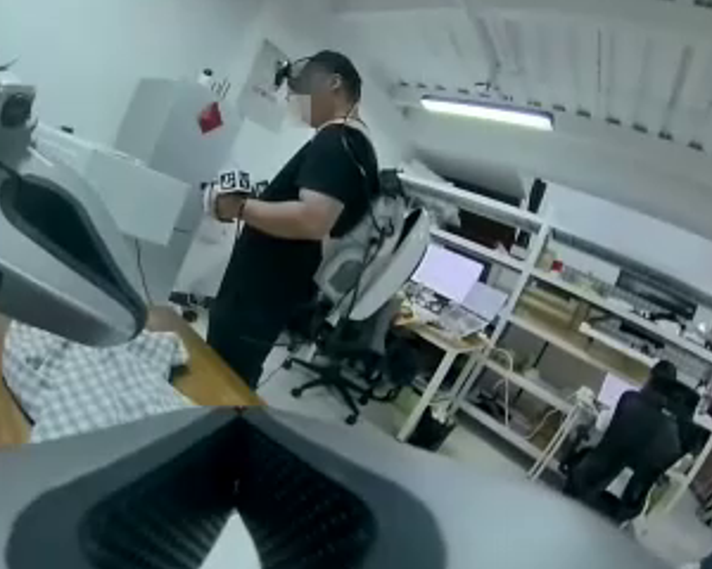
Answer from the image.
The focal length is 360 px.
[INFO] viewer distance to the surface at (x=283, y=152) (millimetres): 2869
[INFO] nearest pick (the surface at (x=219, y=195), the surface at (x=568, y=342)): surface at (x=219, y=195)
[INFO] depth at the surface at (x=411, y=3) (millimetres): 2348
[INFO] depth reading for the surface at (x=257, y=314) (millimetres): 1056
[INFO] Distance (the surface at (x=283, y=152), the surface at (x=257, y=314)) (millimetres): 2206
